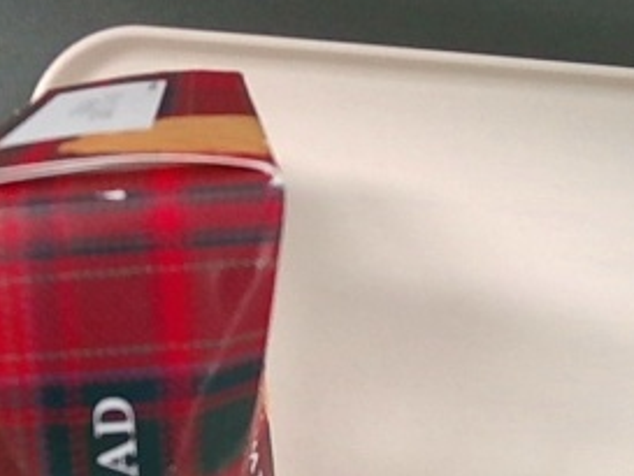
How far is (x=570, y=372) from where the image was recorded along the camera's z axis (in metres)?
0.32

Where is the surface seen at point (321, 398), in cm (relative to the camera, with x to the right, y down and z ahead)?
(0.1, 5.4, 30.4)

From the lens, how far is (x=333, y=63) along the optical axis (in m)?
0.30

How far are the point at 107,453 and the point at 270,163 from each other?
0.128 ft

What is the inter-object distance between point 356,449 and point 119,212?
0.23 m

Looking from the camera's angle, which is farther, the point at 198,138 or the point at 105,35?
the point at 105,35

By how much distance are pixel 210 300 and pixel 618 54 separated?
245mm

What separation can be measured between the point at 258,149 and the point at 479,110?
0.680 ft

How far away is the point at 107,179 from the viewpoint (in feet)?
0.32

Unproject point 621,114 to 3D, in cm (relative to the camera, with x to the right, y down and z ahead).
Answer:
(10.0, -4.0, 31.3)

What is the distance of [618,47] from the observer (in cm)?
31.1

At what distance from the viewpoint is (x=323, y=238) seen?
300mm

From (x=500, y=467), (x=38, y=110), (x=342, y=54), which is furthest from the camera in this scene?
(x=500, y=467)

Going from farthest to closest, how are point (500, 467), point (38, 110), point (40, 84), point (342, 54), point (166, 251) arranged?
point (500, 467), point (342, 54), point (40, 84), point (38, 110), point (166, 251)

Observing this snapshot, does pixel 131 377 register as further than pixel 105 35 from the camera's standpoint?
No

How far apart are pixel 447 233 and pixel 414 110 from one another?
42mm

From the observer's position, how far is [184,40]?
0.934 feet

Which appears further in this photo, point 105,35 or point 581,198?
point 581,198

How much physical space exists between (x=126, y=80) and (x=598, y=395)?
8.91 inches

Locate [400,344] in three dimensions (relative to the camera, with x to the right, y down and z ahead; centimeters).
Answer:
(2.8, 3.6, 30.7)

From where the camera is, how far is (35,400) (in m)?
0.10

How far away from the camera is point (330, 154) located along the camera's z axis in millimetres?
298

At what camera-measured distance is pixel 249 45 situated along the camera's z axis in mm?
289
